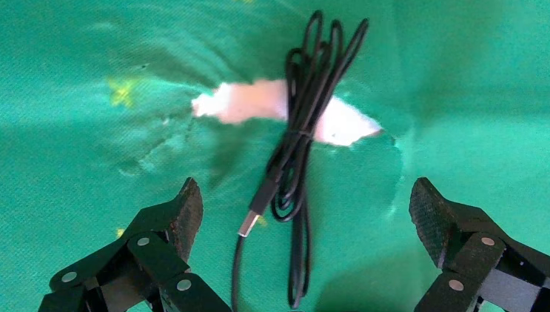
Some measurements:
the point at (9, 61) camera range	147mm.
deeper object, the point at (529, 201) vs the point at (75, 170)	The point at (529, 201).
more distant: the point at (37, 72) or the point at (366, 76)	The point at (366, 76).
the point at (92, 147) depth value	161mm.
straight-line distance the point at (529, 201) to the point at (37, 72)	307mm.
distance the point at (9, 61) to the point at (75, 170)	54mm.
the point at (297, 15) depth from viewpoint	179mm.
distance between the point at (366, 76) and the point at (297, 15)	52mm.
